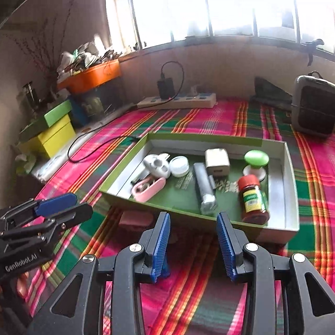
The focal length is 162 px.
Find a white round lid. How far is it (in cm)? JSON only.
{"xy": [179, 166], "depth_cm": 23.3}
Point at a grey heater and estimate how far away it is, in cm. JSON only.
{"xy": [316, 105], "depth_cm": 23.7}
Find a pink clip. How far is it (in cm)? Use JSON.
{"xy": [149, 189], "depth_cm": 20.7}
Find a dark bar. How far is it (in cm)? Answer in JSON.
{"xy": [206, 188], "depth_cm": 18.2}
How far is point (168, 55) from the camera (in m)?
0.445
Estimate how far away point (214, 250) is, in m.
0.157
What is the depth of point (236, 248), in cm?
7.7
